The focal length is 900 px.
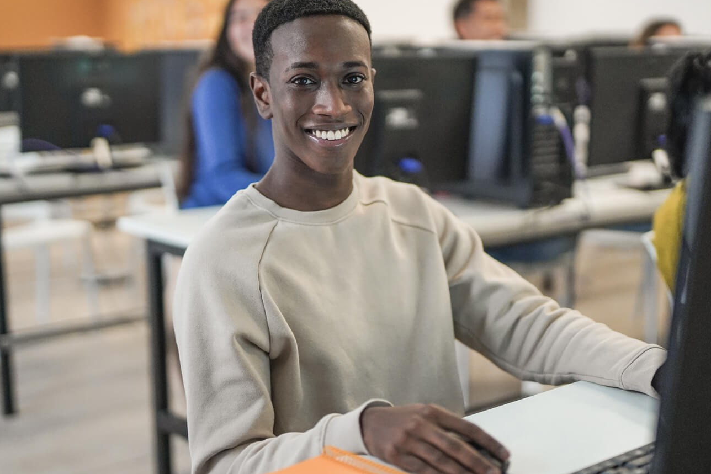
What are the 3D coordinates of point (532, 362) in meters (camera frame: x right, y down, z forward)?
(0.25, 0.18, 1.29)

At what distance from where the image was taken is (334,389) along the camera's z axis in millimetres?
1169

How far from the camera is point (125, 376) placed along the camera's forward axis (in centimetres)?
351

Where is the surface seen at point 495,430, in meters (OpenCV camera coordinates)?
(0.16, 0.22, 1.03)

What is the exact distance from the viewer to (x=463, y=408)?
1316 mm

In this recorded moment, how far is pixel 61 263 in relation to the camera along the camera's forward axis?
5.41 meters

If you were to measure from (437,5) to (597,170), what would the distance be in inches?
182

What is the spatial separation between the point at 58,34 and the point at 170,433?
993 centimetres

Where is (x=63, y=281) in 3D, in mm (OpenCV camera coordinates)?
(-1601, 242, 4983)

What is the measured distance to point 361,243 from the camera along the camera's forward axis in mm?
1221

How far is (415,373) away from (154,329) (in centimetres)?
127

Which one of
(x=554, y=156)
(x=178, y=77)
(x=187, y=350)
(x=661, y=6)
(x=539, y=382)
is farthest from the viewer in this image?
(x=661, y=6)

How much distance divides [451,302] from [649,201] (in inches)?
68.6

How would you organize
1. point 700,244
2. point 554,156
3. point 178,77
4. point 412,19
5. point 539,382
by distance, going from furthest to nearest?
point 412,19 → point 178,77 → point 554,156 → point 539,382 → point 700,244

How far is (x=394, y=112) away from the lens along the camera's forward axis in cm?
250

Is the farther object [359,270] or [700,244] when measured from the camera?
[359,270]

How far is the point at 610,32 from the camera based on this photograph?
6.46m

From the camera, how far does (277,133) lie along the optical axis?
3.96 feet

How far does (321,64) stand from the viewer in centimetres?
114

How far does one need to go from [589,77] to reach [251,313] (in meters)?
2.01

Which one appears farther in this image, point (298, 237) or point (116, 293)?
point (116, 293)

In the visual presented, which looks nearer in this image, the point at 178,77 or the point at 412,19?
the point at 178,77

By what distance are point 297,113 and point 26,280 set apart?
166 inches
